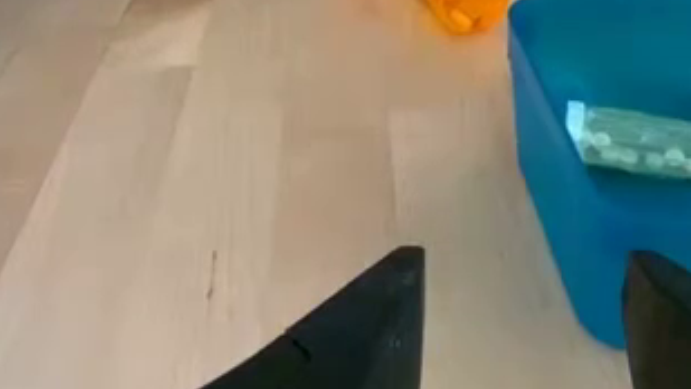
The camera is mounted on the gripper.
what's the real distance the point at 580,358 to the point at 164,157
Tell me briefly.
Around 19.0 centimeters.
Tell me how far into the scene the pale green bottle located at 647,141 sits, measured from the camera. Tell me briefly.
Roughly 27.3 centimeters from the viewpoint.
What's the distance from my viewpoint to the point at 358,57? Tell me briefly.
Close to 37.0 centimeters.
